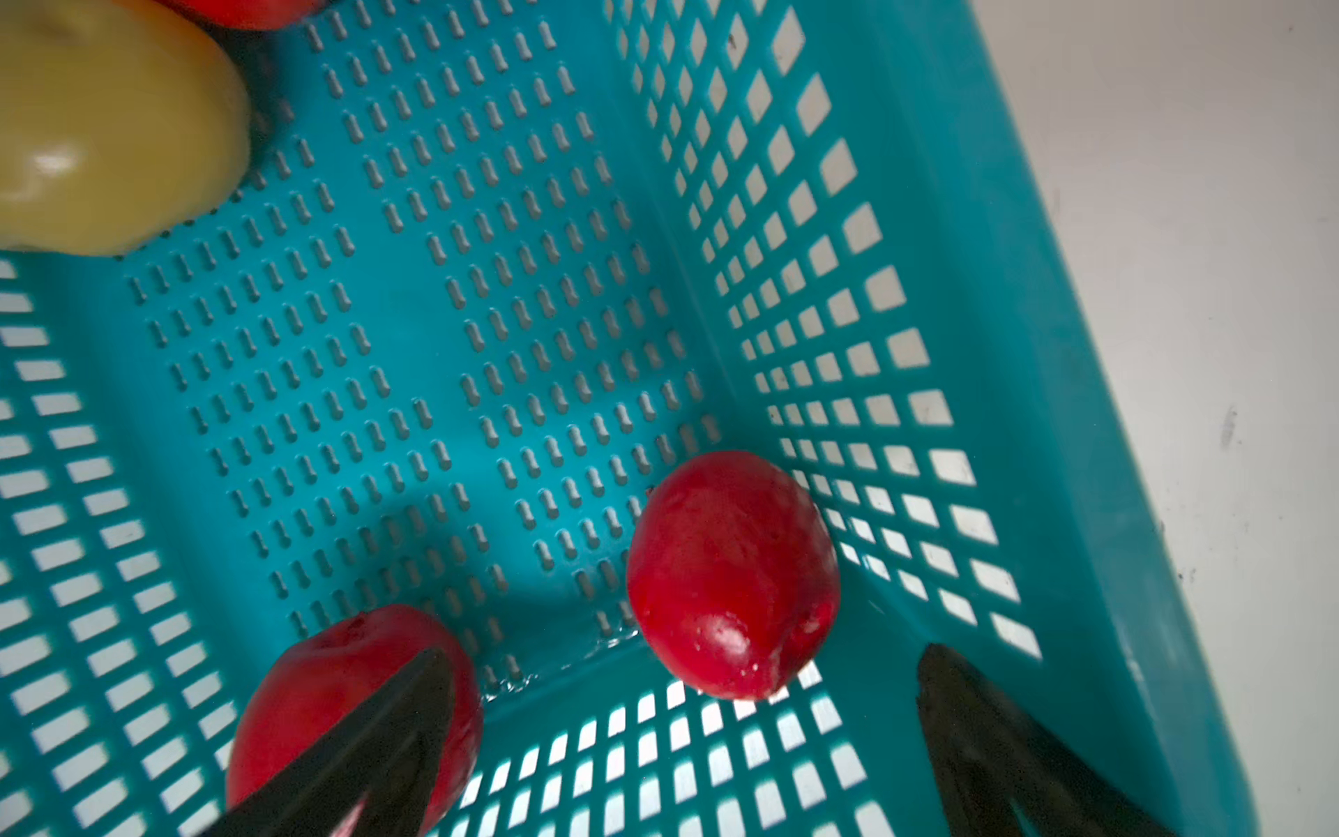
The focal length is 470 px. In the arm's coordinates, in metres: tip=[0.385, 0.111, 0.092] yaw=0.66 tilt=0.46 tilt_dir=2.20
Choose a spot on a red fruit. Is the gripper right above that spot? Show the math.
Red fruit: at (732, 562)
Going straight down, the gripper lands at: (679, 625)
Offset right in the picture ≈ 0.013 m
Offset up in the picture ≈ 0.015 m
Picture right, in the arm's axes = (cos(yaw), sin(yaw)) = (cos(0.66), sin(0.66)) = (0.790, 0.613)
Picture up, in the arm's axes = (-sin(yaw), cos(yaw)) = (-0.613, 0.790)
Move = offset right · picture right + offset up · picture up = 0.013 · (0.790, 0.613) + 0.015 · (-0.613, 0.790) = (0.001, 0.020) m
Target = tip + move = (0.385, 0.111) + (0.001, 0.020) = (0.386, 0.131) m
Length of the move = √(0.001² + 0.020²) = 0.02002 m
Lined up (within 0.02 m)? 0.02002 ≥ 0.02, so no
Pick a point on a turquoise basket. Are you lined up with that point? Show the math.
Turquoise basket: at (588, 242)
Going straight down, the gripper lands at: (679, 625)
Offset right in the picture ≈ -0.032 m
Offset up in the picture ≈ 0.104 m
Picture right, in the arm's axes = (cos(yaw), sin(yaw)) = (cos(0.66), sin(0.66)) = (0.790, 0.613)
Picture up, in the arm's axes = (-sin(yaw), cos(yaw)) = (-0.613, 0.790)
Move = offset right · picture right + offset up · picture up = -0.032 · (0.790, 0.613) + 0.104 · (-0.613, 0.790) = (-0.089, 0.063) m
Target = tip + move = (0.385, 0.111) + (-0.089, 0.063) = (0.296, 0.174) m
Length of the move = √((-0.089)² + 0.063²) = 0.109 m
Lined up (within 0.02 m)? 0.109 ≥ 0.02, so no
